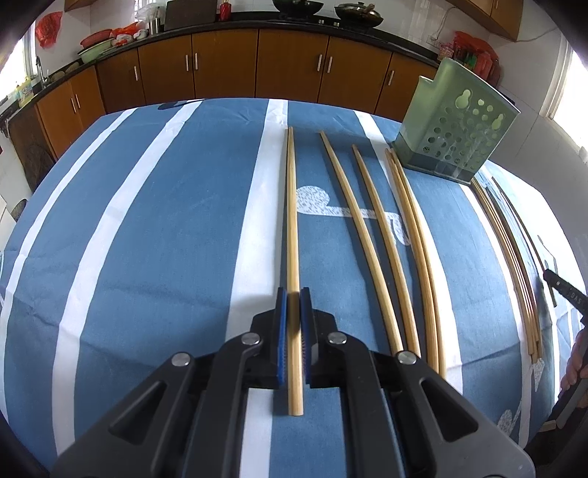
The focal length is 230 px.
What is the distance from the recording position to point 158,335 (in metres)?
0.106

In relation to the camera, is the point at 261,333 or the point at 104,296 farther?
the point at 104,296

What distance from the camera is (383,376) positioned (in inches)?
2.44

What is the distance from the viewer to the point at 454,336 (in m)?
0.123

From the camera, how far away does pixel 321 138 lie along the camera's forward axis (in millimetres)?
241

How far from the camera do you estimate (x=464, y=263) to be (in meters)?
0.163

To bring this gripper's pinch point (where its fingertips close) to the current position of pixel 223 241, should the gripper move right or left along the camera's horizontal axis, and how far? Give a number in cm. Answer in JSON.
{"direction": "left", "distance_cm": 4.7}

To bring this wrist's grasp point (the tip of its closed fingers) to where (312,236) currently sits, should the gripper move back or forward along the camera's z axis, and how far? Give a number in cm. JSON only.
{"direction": "forward", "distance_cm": 2.9}

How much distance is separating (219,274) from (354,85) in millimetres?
1398

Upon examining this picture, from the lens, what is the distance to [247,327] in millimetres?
118

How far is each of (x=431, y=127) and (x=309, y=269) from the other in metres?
0.200

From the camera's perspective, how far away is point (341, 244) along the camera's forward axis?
0.159 m

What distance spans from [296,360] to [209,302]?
2.35 inches

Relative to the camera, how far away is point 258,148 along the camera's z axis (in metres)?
0.214

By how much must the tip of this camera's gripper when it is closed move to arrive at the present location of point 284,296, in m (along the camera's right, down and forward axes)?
(-0.004, -0.006, -0.017)

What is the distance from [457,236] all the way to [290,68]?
1.280m

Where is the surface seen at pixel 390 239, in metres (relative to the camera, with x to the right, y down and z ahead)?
(0.073, 0.000, 0.161)

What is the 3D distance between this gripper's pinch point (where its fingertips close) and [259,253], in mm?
38

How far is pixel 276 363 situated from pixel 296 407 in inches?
2.13

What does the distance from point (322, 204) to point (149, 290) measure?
0.468ft

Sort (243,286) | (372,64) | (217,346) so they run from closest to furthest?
(217,346)
(243,286)
(372,64)

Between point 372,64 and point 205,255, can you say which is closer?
point 205,255

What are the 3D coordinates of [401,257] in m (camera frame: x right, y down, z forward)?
(0.082, 0.013, 0.159)

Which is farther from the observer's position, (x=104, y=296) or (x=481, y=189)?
(x=481, y=189)

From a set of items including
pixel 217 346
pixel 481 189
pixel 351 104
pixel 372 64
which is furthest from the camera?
pixel 351 104

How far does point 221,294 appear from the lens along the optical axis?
0.127 metres

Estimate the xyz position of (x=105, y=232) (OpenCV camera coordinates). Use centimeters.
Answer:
(-15.3, -0.6, 13.7)
